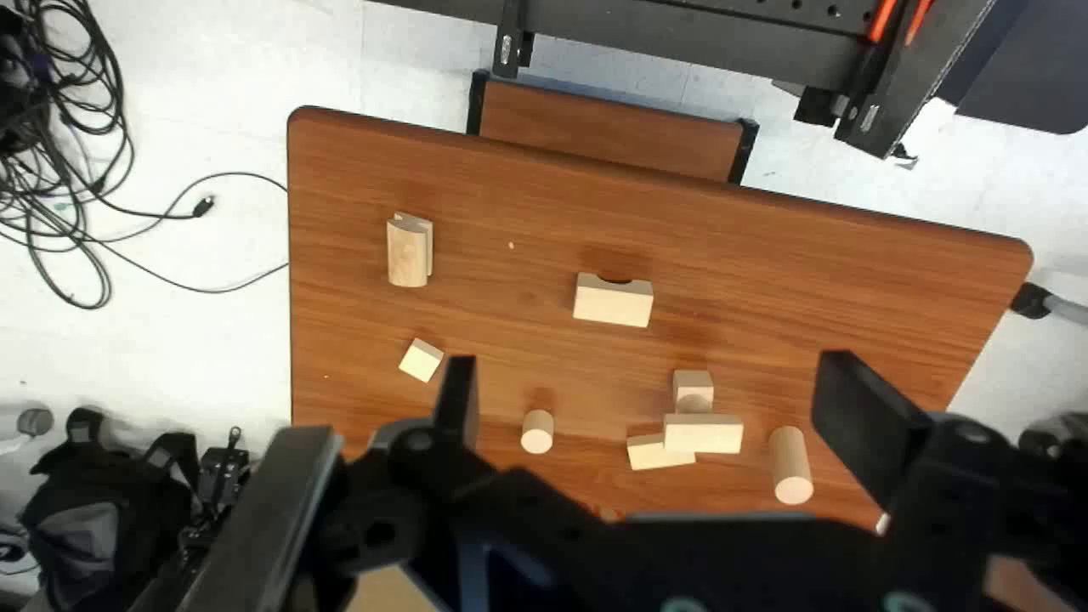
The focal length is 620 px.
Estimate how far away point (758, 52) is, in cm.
47.3
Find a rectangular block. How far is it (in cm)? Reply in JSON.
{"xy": [697, 432], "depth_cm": 51.0}
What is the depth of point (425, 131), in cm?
50.0
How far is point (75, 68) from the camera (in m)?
1.30
